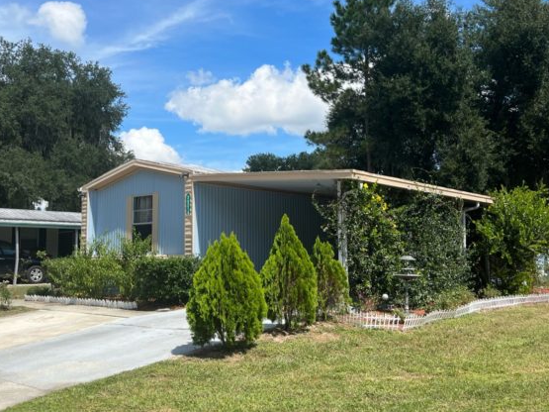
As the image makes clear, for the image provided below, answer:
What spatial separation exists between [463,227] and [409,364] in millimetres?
6806

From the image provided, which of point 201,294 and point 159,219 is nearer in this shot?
point 201,294

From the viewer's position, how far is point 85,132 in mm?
41005

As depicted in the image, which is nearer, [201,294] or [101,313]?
[201,294]

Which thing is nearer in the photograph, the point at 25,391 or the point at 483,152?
the point at 25,391

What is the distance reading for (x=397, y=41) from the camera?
79.2ft

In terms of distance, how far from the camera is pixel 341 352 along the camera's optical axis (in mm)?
7777

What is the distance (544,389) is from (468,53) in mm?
20466

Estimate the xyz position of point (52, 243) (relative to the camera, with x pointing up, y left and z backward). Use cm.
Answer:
(-158, 943, -2558)

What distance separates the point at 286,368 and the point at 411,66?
19407 millimetres

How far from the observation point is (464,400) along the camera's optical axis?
219 inches

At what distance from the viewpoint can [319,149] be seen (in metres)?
27.9

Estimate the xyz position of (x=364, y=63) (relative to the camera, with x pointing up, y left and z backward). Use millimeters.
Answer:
(6186, -3923, -26094)

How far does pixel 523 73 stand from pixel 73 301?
2019cm

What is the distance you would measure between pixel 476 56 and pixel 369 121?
549cm

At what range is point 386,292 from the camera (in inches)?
418

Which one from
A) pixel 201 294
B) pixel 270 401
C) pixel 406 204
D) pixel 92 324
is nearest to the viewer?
pixel 270 401

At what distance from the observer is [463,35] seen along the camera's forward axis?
2530 cm

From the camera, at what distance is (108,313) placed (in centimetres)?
1152

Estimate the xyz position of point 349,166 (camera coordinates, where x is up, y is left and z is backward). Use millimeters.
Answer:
(1736, -3337, -26692)

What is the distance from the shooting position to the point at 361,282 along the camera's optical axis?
419 inches

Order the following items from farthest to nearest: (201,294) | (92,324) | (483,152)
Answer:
1. (483,152)
2. (92,324)
3. (201,294)

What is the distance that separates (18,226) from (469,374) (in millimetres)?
18306
